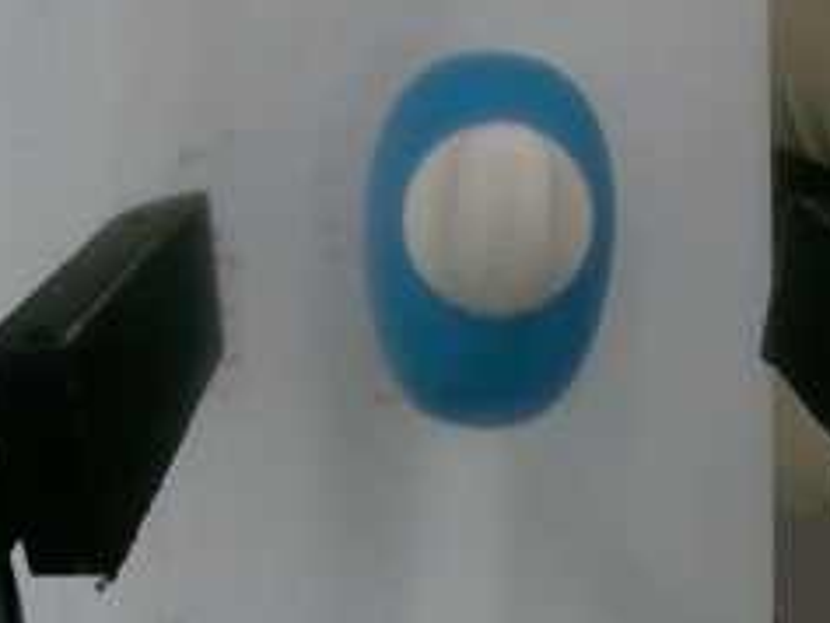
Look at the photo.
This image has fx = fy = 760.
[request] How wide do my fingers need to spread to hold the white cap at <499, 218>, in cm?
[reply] The real-world width of the white cap at <499, 218> is close to 3.3 cm.
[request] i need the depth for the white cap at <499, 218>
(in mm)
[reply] Seen from the camera, the white cap at <499, 218> lies at a depth of 124 mm.
